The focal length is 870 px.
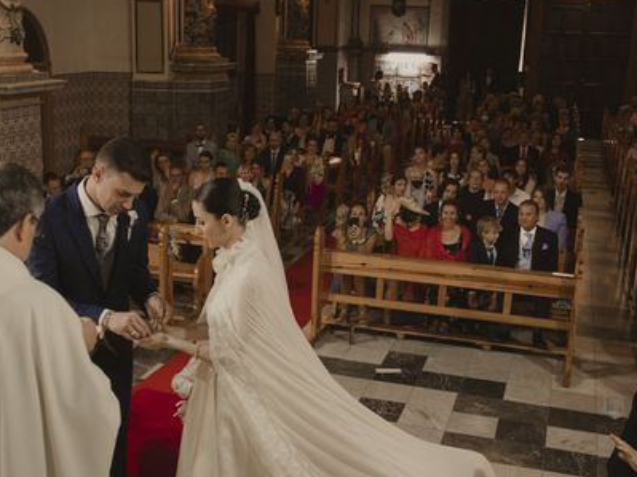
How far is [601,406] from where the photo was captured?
6.58 m

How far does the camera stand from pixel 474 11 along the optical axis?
23.8 m

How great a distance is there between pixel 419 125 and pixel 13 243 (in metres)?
15.7

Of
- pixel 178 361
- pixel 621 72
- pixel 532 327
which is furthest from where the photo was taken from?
pixel 621 72

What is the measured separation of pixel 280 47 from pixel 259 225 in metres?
16.0

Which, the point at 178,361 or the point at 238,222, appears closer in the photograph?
the point at 238,222

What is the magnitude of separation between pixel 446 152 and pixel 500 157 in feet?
3.16

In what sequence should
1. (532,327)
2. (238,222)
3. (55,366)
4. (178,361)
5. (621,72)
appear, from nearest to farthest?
(55,366) < (238,222) < (178,361) < (532,327) < (621,72)

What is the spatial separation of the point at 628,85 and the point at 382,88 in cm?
629

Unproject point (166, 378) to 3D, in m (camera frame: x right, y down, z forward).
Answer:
(-1.02, 0.94, 5.83)

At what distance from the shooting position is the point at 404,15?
79.4ft

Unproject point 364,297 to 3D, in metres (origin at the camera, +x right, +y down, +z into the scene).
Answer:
(0.41, 0.52, 7.76)

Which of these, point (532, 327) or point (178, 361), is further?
point (532, 327)

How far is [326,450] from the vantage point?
385cm

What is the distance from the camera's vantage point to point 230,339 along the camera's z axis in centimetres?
356

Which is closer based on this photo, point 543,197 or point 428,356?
point 428,356

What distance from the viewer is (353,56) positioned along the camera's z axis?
24555mm

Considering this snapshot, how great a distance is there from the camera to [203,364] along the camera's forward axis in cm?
365

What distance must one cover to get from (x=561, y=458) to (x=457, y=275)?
6.66ft

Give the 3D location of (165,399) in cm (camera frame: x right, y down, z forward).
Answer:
(-91, 96, 514)

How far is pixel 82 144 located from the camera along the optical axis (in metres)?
13.7

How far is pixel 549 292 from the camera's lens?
709 centimetres

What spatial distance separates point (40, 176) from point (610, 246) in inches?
295
